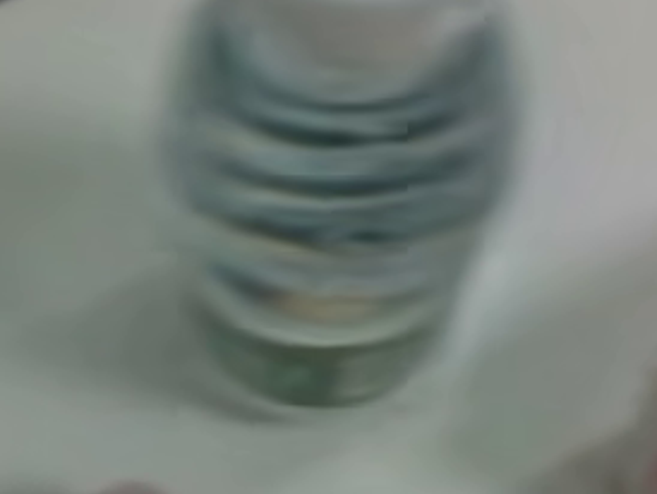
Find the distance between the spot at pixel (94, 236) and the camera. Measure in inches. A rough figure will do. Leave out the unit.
13
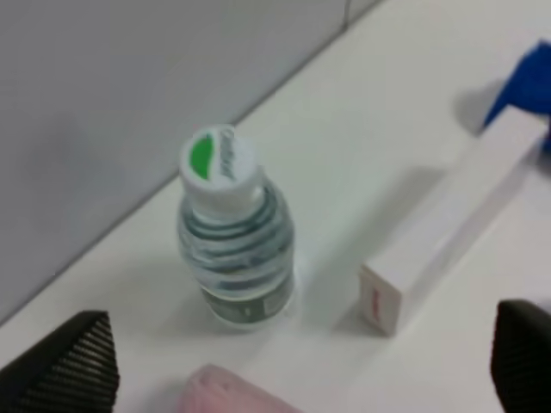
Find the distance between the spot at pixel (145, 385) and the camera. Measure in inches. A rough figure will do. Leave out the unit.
15
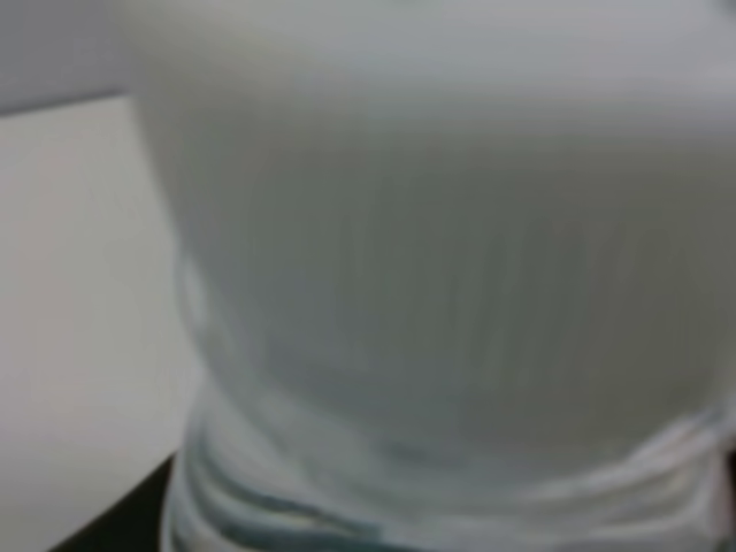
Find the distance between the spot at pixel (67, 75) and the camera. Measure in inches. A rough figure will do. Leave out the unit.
12
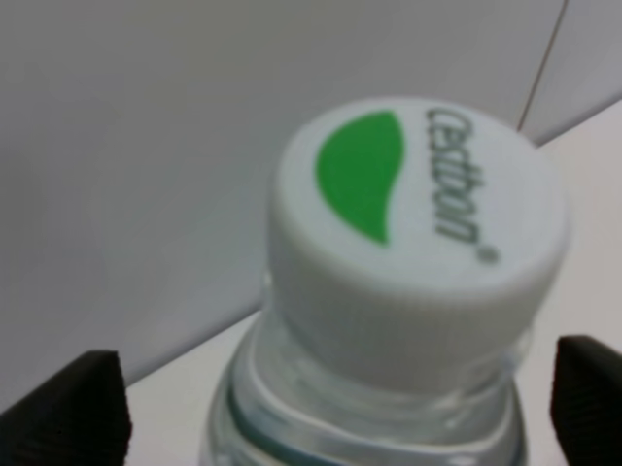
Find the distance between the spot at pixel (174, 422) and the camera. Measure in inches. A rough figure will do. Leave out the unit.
9
